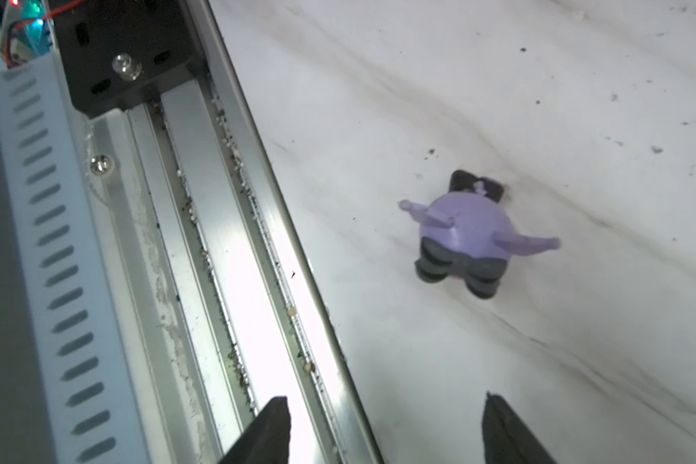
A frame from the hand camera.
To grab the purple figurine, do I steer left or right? right
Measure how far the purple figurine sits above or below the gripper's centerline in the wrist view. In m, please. up by 0.028
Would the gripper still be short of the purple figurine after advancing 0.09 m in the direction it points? No
